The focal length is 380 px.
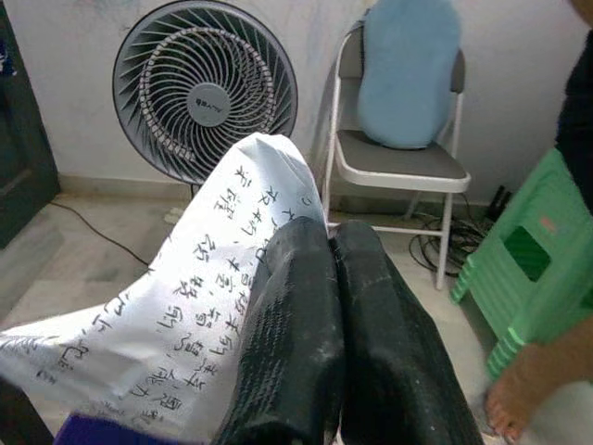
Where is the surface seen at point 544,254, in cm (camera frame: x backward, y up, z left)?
(-84.9, -8.5, -55.8)

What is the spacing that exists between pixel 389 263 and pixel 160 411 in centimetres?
6.4

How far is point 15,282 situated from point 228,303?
122.2cm

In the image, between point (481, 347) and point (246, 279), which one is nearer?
point (246, 279)

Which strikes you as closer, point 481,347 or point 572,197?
point 572,197

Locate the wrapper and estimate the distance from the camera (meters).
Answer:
(199, 324), 0.088 meters

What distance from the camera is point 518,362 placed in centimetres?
82.1

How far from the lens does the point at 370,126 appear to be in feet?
3.671

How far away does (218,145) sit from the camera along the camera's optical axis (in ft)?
1.879

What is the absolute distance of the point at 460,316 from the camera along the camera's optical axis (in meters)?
1.089

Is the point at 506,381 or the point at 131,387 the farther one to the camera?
the point at 506,381

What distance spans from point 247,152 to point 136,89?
0.498 meters

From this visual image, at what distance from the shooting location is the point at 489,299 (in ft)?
3.208

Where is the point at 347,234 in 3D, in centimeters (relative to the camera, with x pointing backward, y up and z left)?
(-9.0, -0.4, -1.2)

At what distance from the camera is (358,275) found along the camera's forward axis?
6.8 cm

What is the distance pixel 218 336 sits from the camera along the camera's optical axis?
0.292 feet

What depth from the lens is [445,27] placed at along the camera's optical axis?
1.062 metres

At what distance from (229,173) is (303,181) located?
19 mm
